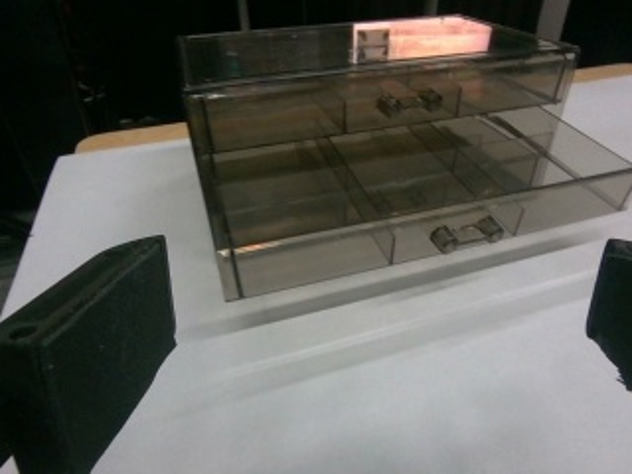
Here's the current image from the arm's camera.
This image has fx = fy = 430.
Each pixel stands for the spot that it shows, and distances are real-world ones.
Please estimate how far the point at (188, 326) lies from the point at (433, 52). Answer in a sentence.

That's roughly 211 millimeters.

Please estimate how far the point at (239, 309) lies from the point at (552, 263). Answer in a sentence.

That's roughly 184 millimeters.

Please estimate how far the point at (170, 218) lies from the point at (291, 324). Answer in a sentence.

That's roughly 134 millimeters.

Which one is closer to the lens, the point at (107, 95) or the point at (170, 218), in this image? Answer in a sentence.

That's the point at (170, 218).

How far is the point at (239, 309) from where the picture was taken? Tell me briefly.

About 231 millimeters.

How far back from the lens is the point at (552, 263)? Answer in a sentence.

It's roughly 248 millimeters from the lens.

How far back from the lens is the point at (433, 52)? Tell me briefly.

Looks like 254 millimeters.

